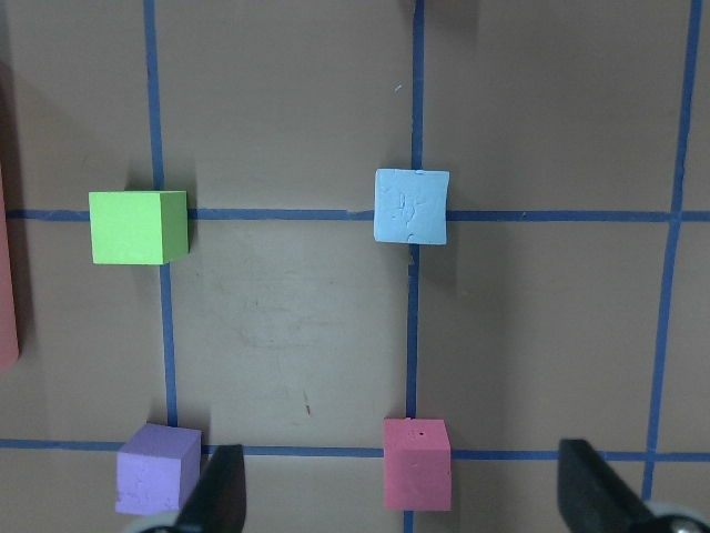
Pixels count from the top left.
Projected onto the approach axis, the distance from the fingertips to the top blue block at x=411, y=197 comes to 27.3 centimetres.
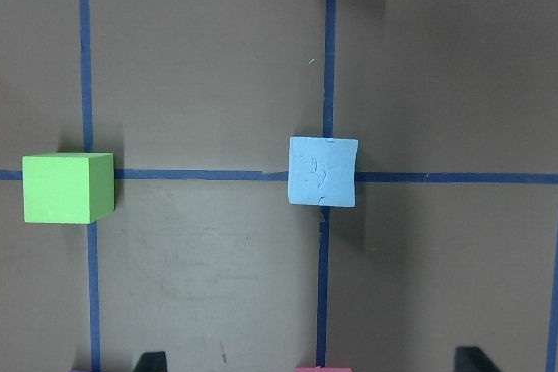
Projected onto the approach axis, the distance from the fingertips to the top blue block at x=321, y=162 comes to 26.0 centimetres.
